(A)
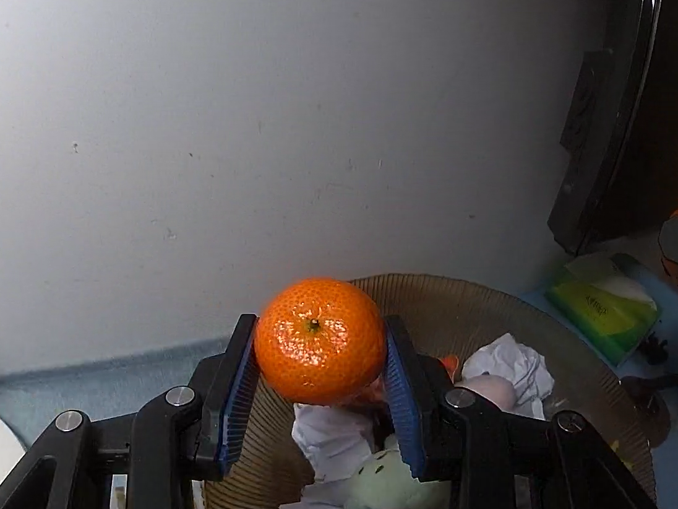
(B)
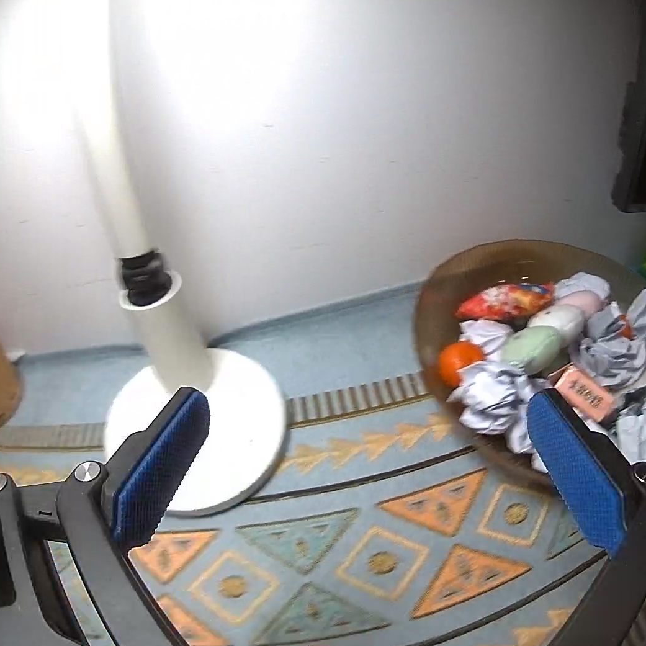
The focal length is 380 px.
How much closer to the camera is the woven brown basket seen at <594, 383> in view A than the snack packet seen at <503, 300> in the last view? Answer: 9 cm
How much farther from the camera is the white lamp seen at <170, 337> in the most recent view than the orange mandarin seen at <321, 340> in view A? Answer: 11 cm
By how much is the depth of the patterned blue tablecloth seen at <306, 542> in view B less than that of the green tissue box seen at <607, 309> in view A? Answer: 14 cm
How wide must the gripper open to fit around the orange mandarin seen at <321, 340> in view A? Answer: around 4 cm
